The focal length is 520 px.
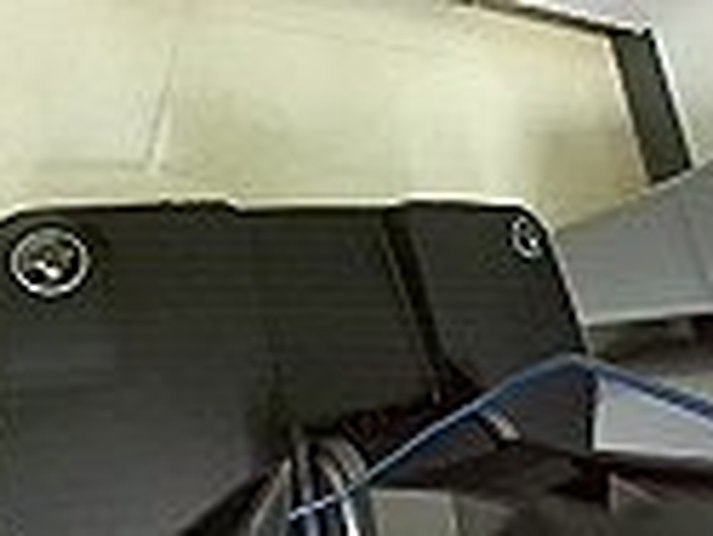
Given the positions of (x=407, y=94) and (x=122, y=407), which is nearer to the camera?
(x=122, y=407)

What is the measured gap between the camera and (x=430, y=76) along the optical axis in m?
1.086

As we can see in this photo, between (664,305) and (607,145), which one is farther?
(607,145)

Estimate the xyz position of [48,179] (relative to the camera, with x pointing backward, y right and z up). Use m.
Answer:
(-0.714, -0.420, 0.121)

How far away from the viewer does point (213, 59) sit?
873 millimetres

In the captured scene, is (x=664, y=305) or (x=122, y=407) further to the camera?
(x=664, y=305)

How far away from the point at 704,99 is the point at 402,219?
1044mm

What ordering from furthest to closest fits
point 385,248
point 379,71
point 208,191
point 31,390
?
point 379,71 → point 208,191 → point 385,248 → point 31,390

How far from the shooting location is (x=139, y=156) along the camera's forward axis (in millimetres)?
781

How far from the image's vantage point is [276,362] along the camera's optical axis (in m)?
0.506

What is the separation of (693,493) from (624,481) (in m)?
0.030

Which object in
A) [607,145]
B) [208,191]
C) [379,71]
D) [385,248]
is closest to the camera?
[385,248]

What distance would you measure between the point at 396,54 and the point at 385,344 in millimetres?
717

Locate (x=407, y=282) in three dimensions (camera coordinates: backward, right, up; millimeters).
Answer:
(-604, 60, -17)

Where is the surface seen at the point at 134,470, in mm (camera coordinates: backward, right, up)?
(-418, -178, -162)

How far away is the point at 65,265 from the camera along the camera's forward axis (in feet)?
1.404

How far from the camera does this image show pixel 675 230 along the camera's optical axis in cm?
83.9

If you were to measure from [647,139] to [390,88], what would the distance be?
0.771m

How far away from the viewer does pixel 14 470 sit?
1.280 feet

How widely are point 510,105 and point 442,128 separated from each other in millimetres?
224

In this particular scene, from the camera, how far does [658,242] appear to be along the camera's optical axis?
33.81 inches

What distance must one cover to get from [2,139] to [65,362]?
444 millimetres

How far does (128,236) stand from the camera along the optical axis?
0.466 metres
